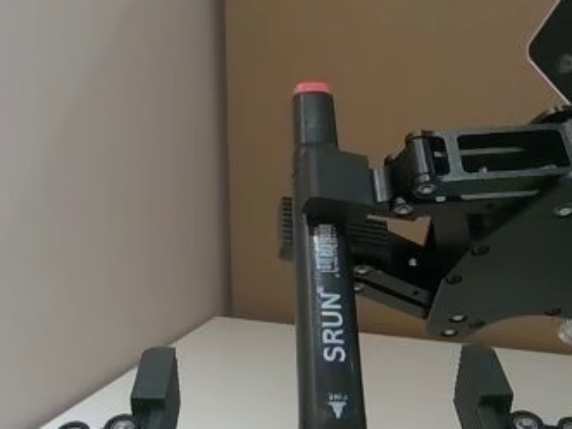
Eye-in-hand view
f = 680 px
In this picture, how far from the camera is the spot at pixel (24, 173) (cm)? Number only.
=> 52.0
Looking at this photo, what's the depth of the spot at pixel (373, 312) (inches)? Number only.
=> 30.6
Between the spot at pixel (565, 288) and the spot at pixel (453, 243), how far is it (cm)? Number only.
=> 4.2
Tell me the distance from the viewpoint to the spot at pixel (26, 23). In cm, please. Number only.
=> 51.1
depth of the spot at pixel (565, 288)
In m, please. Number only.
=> 0.210
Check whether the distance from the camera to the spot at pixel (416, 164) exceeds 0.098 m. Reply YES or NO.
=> YES
